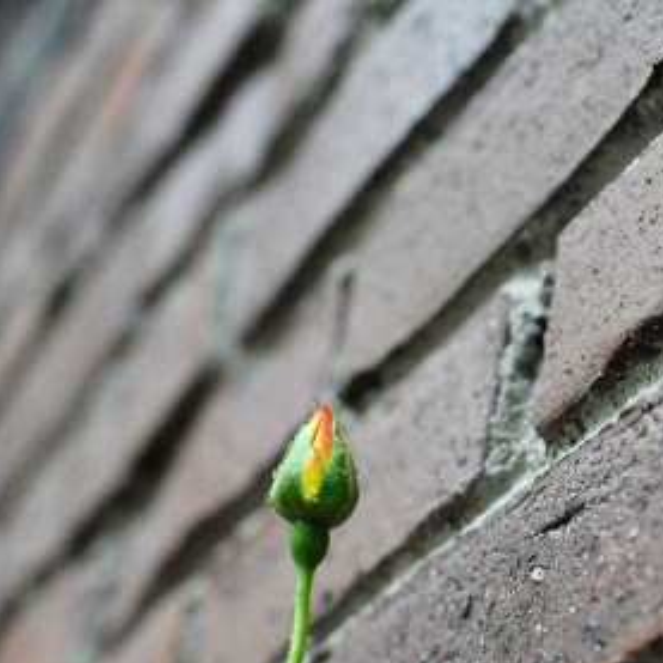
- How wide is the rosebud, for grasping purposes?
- ~1.4 cm
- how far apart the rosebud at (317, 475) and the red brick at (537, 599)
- ~4.4 cm
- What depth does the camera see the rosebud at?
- ~37.2 cm
